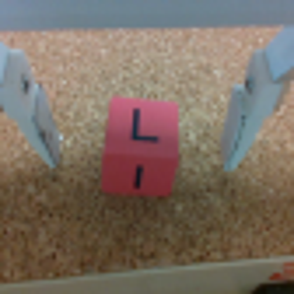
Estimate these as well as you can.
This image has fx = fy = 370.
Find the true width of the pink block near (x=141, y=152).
3.2 cm

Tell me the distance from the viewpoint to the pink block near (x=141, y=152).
16.4 cm

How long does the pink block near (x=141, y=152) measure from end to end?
4.7 cm

